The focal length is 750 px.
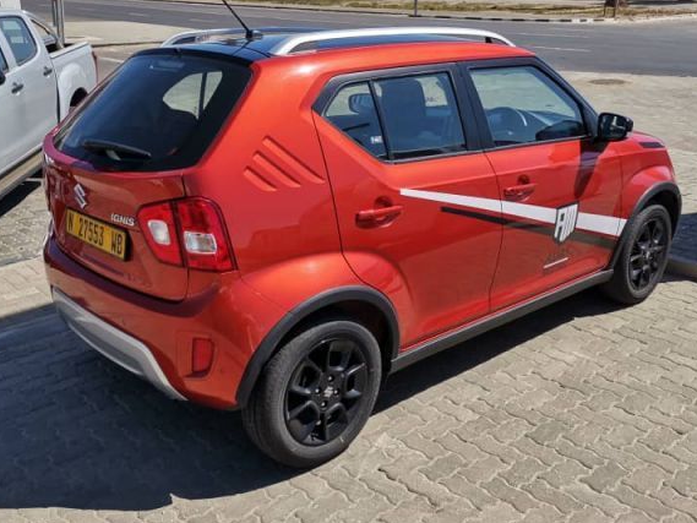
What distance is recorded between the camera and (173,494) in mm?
3163

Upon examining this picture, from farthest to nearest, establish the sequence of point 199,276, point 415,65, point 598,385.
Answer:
1. point 598,385
2. point 415,65
3. point 199,276

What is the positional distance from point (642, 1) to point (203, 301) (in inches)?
2225

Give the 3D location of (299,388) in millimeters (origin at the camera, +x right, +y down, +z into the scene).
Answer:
(-209, 539, 3187)

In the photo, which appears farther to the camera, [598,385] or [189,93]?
[598,385]

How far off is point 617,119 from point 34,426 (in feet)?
11.8

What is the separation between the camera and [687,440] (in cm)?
368

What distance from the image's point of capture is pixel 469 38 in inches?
158

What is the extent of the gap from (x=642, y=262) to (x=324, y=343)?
2.80 meters

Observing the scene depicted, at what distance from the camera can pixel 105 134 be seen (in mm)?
3224

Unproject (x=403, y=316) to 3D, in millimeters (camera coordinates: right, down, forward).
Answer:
(251, 253, 3486)

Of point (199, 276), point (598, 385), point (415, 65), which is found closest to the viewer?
point (199, 276)

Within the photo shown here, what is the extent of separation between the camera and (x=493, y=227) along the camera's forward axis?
12.5 ft

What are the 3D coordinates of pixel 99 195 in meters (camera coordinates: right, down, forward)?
(-1.05, -0.28, 3.10)

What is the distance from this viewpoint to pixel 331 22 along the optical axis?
1166 inches

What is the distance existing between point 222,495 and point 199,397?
497 millimetres

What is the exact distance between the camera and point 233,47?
3.25 meters

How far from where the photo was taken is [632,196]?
4.73 metres

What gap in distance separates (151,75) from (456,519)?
2.32 meters

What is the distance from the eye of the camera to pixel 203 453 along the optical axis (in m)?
3.43

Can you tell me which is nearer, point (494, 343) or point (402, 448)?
point (402, 448)

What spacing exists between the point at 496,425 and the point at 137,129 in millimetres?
2202

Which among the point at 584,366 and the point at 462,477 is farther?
the point at 584,366
